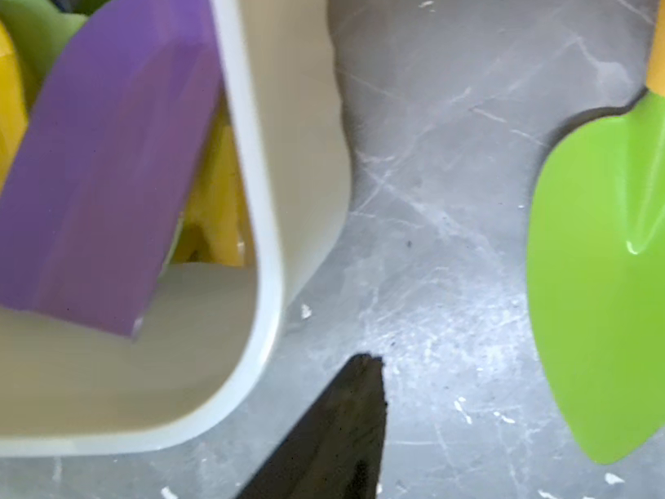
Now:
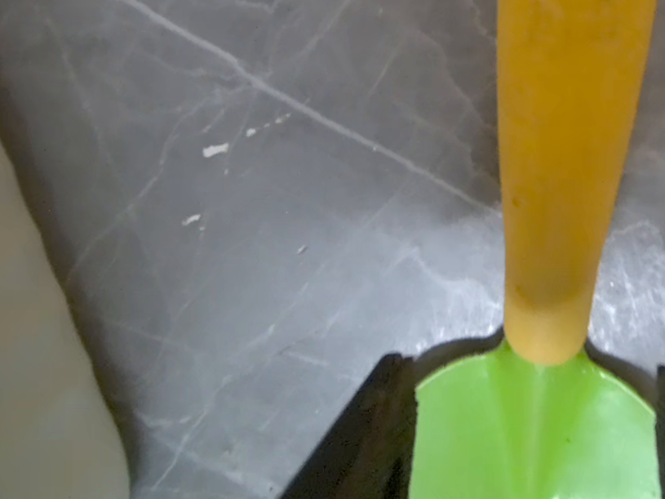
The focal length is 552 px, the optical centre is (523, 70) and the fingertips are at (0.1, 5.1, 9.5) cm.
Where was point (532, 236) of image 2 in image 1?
out of view
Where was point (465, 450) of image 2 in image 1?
[597, 189]
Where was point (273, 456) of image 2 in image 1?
[450, 192]
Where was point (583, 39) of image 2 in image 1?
out of view
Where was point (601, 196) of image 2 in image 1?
out of view
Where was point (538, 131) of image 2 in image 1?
out of view
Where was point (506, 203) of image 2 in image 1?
out of view
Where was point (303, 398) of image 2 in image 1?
[480, 147]
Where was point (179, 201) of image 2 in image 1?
out of view
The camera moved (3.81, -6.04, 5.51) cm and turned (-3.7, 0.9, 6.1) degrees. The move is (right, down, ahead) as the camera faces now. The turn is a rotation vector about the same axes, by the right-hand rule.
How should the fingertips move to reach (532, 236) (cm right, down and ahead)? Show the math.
In image 1: out of view, so can't triangulate
Estimated depth ≈ 9.6 cm
Right of the camera ≈ 0.2 cm
Down from the camera ≈ 2.7 cm
Offset = (right, down, depth) - fingertips = (0.2, 2.7, 9.6) - (0.1, 5.1, 9.5) = (0.1, -2.4, 0.1) cm
If I closed now, would that point be between the fingertips? no
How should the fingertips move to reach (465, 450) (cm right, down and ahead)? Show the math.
In image 1: (597, 189)
Lens distortion: small
With the camera's turn undone = (597, 189) rotated by (3.7, -0.9, -6.1) degrees = (598, 144)
Parallax in y = 144 - 450 = -306 px
Pixels from centre = 144 - 70 = 74 px
Depth = (focal length * move down - pixels from centre * move ahead) / parallax = (552 * (-6.04) - 74 * 5.51) / (-306) = (-3334.08 - 407.74) / (-306) = -3741.82 / (-306) = 12.2 cm
Right of the camera ≈ -1.3 cm
Down from the camera ≈ 7.8 cm
Offset = (right, down, depth) - fingertips = (-1.3, 7.8, 12.2) - (0.1, 5.1, 9.5) = (-1.4, 2.7, 2.7) cm
If I closed now, would that point be between the fingertips? no
